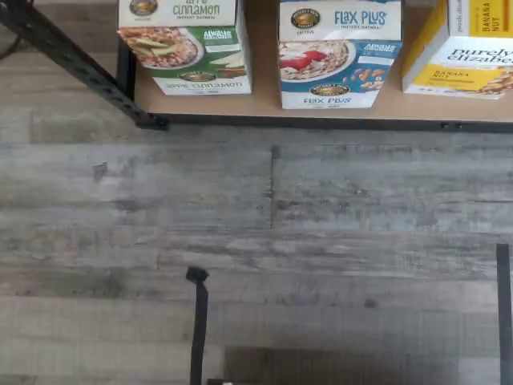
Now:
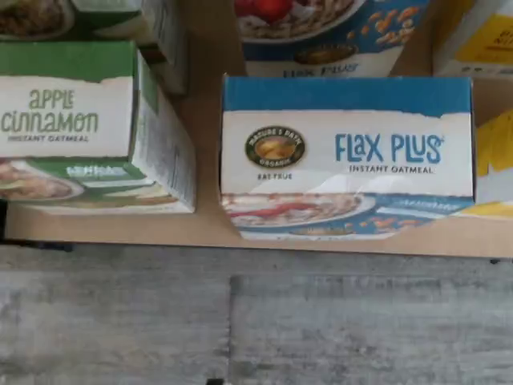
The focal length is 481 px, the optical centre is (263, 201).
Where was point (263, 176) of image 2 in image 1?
[299, 32]
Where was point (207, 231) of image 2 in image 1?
[259, 105]
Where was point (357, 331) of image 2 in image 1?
[356, 180]
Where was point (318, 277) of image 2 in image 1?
[330, 146]
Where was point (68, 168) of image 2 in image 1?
[205, 32]
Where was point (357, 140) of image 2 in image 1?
[345, 14]
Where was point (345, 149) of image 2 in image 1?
[339, 18]
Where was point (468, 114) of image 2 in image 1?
[399, 2]
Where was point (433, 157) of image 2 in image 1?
[381, 22]
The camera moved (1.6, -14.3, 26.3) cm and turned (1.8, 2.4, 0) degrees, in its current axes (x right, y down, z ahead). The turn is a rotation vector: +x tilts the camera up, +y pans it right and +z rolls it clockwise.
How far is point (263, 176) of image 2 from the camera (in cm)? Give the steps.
Match in image 1: (299, 32)
Lens distortion: small
With the camera's turn undone = (299, 32) rotated by (-1.8, -2.4, 0) degrees = (279, 49)
Shift in y = 49 - 176 = -127 px
Pixels from centre = 49 - 201 = -152 px
Depth = (focal length * move down - pixels from centre * move ahead) / shift = (481 * (-14.3) - (-152) * 26.3) / (-127) = (-6878.3 - (-3997.6)) / (-127) = -2880.7 / (-127) = 22.7 cm
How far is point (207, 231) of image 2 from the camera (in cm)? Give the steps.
Match in image 1: (259, 105)
Lens distortion: small
With the camera's turn undone = (259, 105) rotated by (-1.8, -2.4, 0) degrees = (239, 121)
Shift in y = 121 - 231 = -110 px
Pixels from centre = 121 - 201 = -80 px
Depth = (focal length * move down - pixels from centre * move ahead) / shift = (481 * (-14.3) - (-80) * 26.3) / (-110) = (-6878.3 - (-2104)) / (-110) = -4774.3 / (-110) = 43.4 cm
